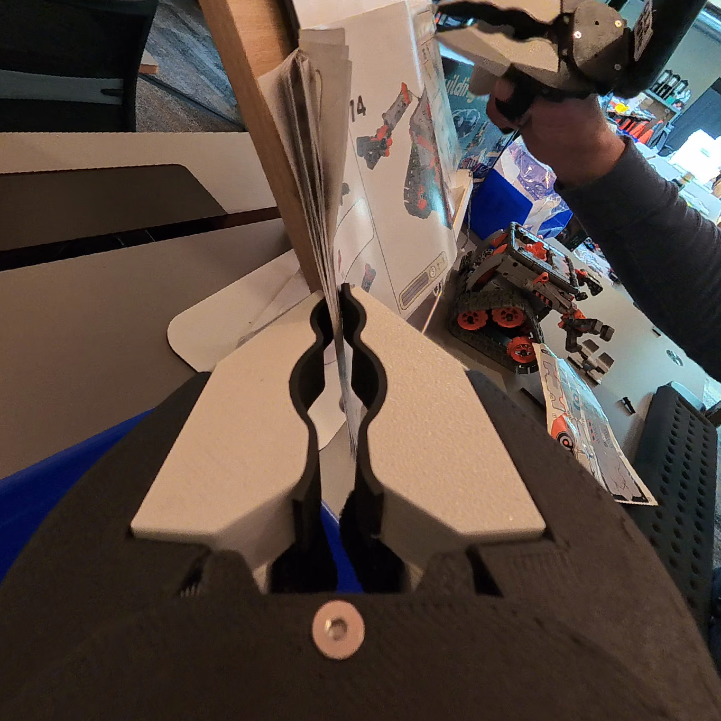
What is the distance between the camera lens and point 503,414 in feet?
0.284

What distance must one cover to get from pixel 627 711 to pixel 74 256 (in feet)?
1.475

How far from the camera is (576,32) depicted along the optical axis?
1.111ft

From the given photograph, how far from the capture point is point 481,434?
3.23 inches

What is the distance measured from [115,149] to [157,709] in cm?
54.9

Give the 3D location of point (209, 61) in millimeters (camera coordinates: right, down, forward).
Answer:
(-1229, -2438, 3219)

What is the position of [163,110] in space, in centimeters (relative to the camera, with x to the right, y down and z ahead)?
(-124.7, -159.1, 251.6)

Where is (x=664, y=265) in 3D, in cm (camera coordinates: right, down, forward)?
(30.2, -9.9, 43.5)

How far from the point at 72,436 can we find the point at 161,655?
277 mm

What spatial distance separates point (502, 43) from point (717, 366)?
37.6cm

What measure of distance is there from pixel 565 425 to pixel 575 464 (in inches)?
16.93

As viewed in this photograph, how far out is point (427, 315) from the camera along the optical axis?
1.152 feet

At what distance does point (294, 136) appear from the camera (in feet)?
0.395

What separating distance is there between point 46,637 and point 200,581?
1.8 cm

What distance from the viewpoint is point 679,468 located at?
0.549 meters

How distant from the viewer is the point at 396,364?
0.098 m

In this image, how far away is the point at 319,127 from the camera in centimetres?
11.7

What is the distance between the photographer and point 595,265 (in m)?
1.576
